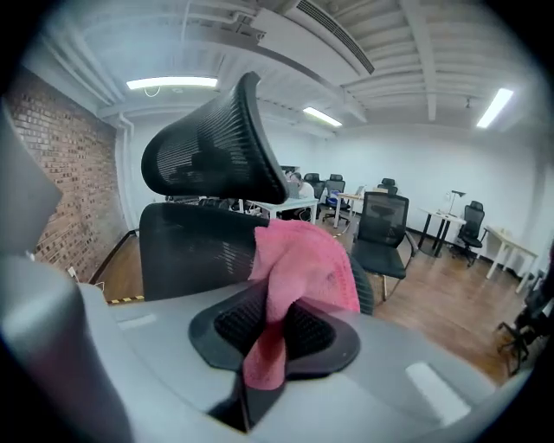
Question: Distance of point (281,311) relative to the crumpled pink cloth @ (302,260)?
a) 2.5 cm b) 4.1 cm
Answer: b

Question: The crumpled pink cloth @ (302,260) or point (307,179), farther from camera?
a) point (307,179) b) the crumpled pink cloth @ (302,260)
Answer: a

Question: How far away from the viewer does point (281,311) sit?
a) 12.9 cm b) 5.2 cm c) 8.2 cm d) 3.3 cm
Answer: c

